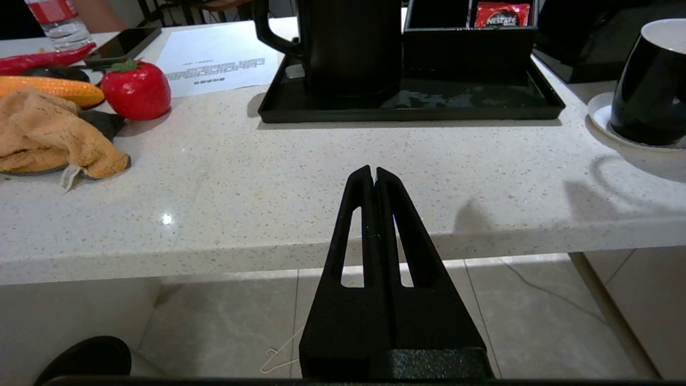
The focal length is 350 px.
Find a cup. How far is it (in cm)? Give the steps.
Position in the image: (649, 101)
Edges: (647, 23), (647, 143)
Apparent span = 143 - 23 = 120 px
Physical span ≈ 11.4 cm
Distance = focal length * physical span / apparent span = 350 * 11.4 / 120 = 33.2 cm
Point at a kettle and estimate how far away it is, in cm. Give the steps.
Position in the image: (349, 47)
Edges: (274, 48), (401, 48)
Apparent span = 401 - 274 = 127 px
Physical span ≈ 16.3 cm
Distance = focal length * physical span / apparent span = 350 * 16.3 / 127 = 44.9 cm
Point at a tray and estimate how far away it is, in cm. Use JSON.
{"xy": [430, 99], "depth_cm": 43.8}
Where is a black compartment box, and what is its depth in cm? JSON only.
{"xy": [451, 47], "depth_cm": 45.9}
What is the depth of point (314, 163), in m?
0.373
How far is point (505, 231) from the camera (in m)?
0.293
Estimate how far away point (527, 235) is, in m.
0.295
